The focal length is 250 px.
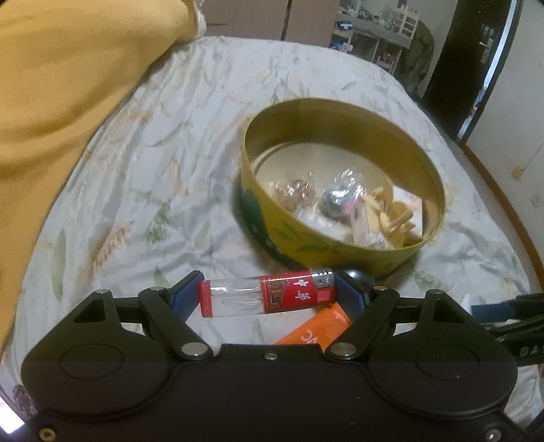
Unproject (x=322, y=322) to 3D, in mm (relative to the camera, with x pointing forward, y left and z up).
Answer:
(223, -49, -102)

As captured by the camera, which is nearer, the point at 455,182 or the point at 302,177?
the point at 302,177

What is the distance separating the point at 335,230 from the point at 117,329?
252mm

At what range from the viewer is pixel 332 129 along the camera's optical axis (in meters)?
0.41

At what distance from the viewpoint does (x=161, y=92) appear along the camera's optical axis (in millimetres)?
452

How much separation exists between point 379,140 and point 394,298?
1.201ft

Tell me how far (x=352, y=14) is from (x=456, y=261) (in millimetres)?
2502

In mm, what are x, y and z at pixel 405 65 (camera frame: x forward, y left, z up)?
(2203, -1519, 1686)

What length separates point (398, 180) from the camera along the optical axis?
1.277 ft

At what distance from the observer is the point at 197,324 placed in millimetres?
218

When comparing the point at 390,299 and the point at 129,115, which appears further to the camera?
the point at 129,115

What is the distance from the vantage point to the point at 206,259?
265 millimetres

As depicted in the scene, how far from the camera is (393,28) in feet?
5.98

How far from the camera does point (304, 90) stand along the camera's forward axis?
1.751ft

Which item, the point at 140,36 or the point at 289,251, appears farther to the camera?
the point at 140,36

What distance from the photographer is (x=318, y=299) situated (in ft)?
0.43

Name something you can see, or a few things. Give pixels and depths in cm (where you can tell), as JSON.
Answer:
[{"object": "yellow blanket", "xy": [68, 102], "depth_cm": 26.9}, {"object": "orange tube", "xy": [316, 330], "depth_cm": 21.9}, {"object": "round yellow-green tin", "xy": [326, 244], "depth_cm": 22.4}, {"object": "dark door", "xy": [475, 61]}]

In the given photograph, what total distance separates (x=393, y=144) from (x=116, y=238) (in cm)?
42.7
